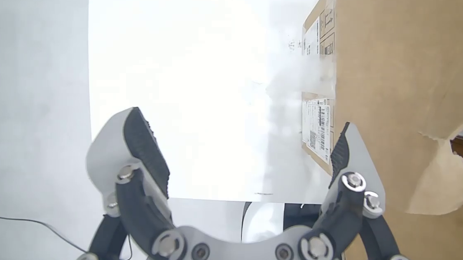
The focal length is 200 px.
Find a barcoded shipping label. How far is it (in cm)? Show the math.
Position in the image: (316, 112)
Edge pixels: (316, 99), (316, 154)
Size in the image = 154 - 99 = 55 px
Physical size: about 8.2 cm
Depth = focal length * physical size / size in the image = 200 * 8.2 / 55 = 29.8 cm
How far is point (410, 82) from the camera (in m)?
0.14
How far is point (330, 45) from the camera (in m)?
0.23
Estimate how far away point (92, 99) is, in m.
0.40
